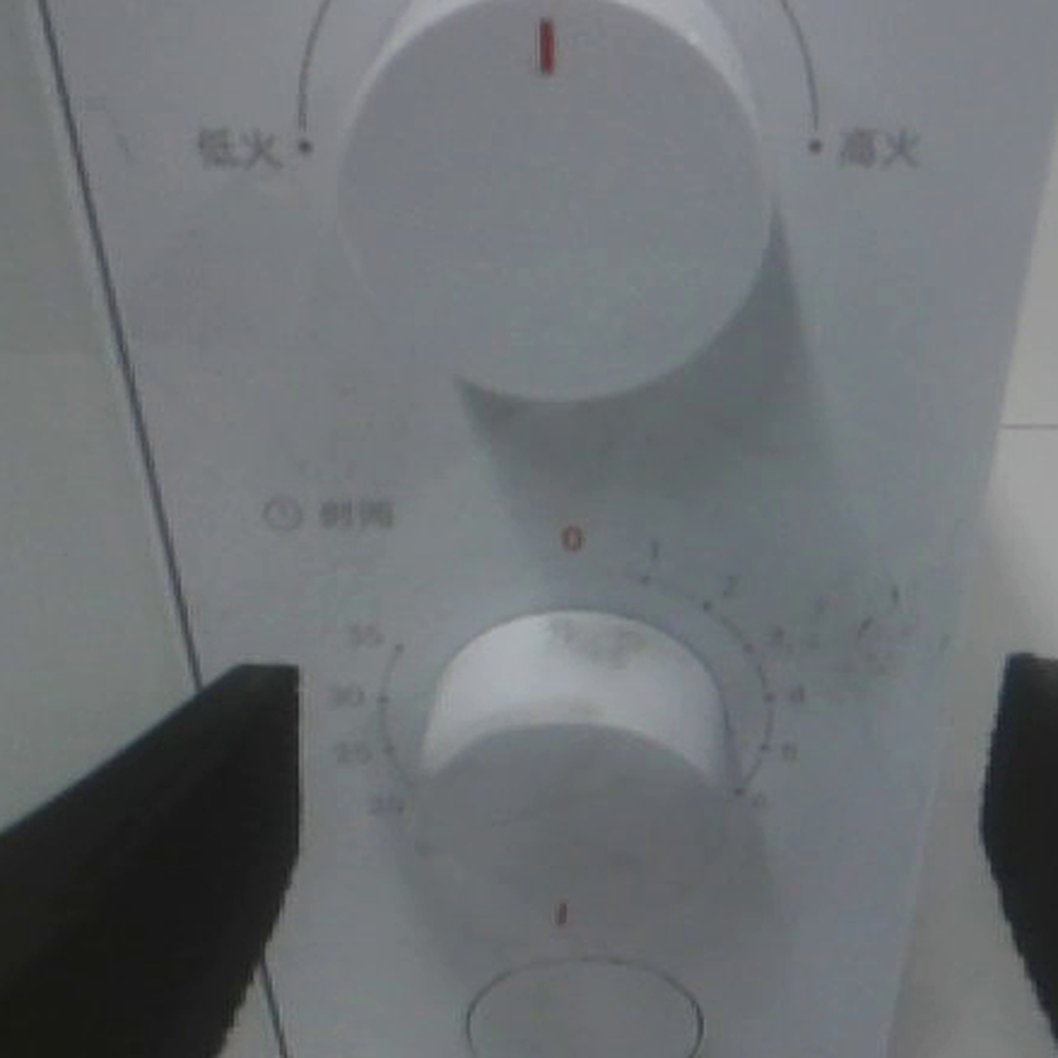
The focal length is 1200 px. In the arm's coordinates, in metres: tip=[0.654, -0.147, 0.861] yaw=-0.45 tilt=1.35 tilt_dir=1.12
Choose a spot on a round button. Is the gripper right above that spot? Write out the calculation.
Round button: pixel (579, 1018)
Where the gripper would land: (635, 953)
Offset right in the picture ≈ -0.006 m
Offset up in the picture ≈ 0.018 m, ignoring height (the point only appears below the landing spot because of the viewpoint)
Picture right, in the arm's axes = (cos(yaw), sin(yaw)) = (cos(-0.45), sin(-0.45)) = (0.900, -0.435)
Picture up, in the arm's axes = (-sin(yaw), cos(yaw)) = (0.435, 0.900)
Move = offset right · picture right + offset up · picture up = -0.006 · (0.900, -0.435) + 0.018 · (0.435, 0.900) = (0.002, 0.019) m
Goal = tip + move = (0.654, -0.147) + (0.002, 0.019) = (0.656, -0.128) m
Distance to move = √(0.002² + 0.019²) = 0.019 m
Lined up (within 0.02 m)? 0.019 < 0.02, so yes
